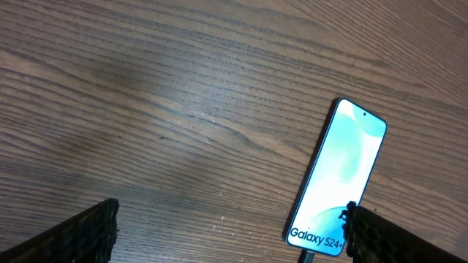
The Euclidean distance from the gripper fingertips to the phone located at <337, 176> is 18 centimeters.
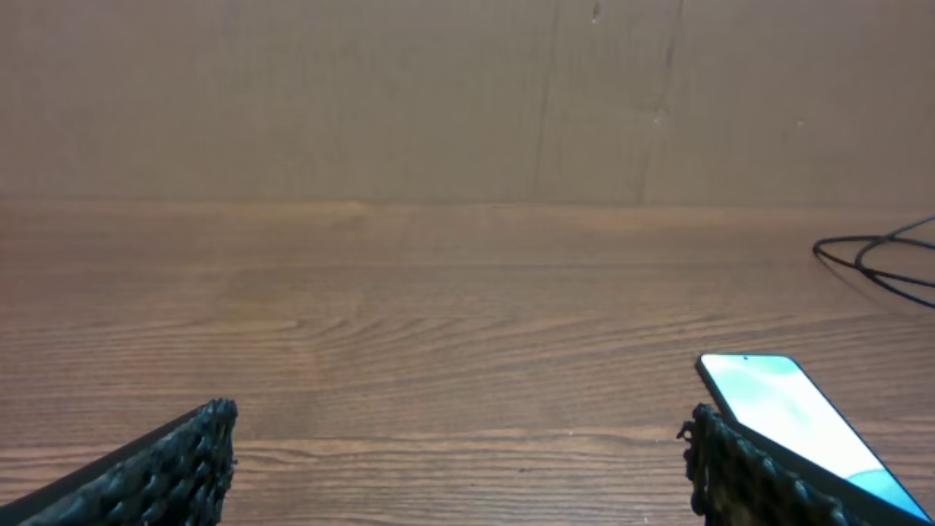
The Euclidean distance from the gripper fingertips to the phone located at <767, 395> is 32 centimeters.
